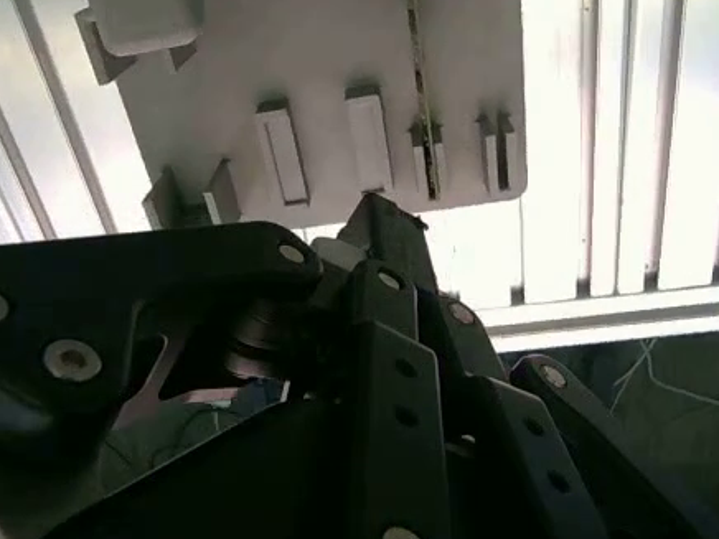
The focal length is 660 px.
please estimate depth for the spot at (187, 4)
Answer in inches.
7.4 in
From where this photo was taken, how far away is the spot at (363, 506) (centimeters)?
6.9 cm
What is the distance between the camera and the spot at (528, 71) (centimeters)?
33.4 cm
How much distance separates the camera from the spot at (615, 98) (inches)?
13.5 in
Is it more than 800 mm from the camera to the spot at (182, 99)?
No
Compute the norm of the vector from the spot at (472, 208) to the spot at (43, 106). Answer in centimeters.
24.5 cm
